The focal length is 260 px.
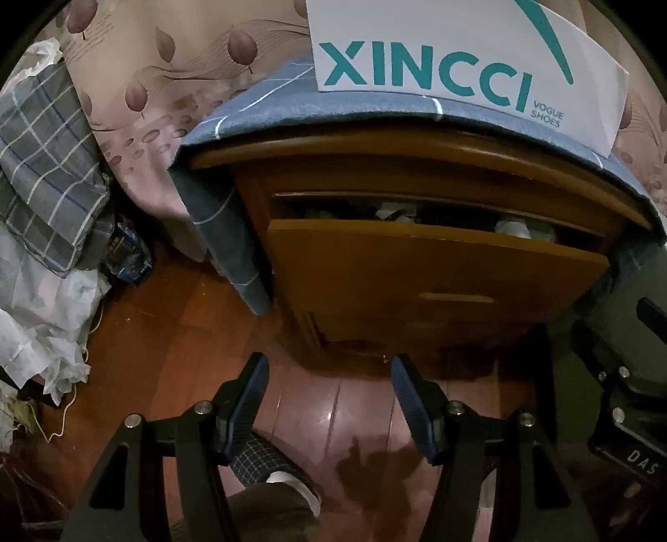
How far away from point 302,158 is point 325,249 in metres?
0.080

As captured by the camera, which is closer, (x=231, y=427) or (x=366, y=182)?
(x=231, y=427)

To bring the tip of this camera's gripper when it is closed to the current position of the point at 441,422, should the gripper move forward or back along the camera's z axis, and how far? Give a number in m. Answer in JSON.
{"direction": "back", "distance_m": 0.060}

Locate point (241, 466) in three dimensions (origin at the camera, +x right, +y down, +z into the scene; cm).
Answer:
(-16.5, 33.0, 36.6)

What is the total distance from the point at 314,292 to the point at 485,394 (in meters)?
0.440

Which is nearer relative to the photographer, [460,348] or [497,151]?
[497,151]

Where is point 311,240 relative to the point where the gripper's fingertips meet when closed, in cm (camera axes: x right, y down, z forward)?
(-1.6, -7.3, 8.1)

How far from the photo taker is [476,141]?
119 millimetres

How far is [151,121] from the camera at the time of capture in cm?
37.5

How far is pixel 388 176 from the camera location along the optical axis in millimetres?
182

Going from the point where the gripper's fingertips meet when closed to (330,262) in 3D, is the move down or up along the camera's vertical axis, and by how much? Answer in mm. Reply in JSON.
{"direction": "up", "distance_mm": 56}

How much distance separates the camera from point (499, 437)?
2.41 inches

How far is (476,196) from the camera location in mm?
179

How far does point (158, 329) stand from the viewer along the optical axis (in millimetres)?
614

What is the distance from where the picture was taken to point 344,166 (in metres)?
0.179

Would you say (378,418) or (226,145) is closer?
(226,145)

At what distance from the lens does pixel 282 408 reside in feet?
1.578

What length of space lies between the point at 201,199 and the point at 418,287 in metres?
0.221

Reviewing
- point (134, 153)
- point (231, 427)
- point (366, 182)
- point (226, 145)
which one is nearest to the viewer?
point (231, 427)

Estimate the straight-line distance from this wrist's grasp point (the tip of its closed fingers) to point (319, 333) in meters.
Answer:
0.361

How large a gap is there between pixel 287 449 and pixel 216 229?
431mm

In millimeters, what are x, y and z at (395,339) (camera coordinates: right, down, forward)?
(126, 105, 489)

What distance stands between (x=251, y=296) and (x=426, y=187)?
0.881 feet

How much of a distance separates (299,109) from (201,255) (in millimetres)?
566

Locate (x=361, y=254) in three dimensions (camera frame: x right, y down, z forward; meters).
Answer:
(0.026, -0.027, 0.220)

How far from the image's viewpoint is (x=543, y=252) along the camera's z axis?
0.173m

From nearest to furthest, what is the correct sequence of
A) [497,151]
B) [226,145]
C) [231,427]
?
[231,427]
[497,151]
[226,145]
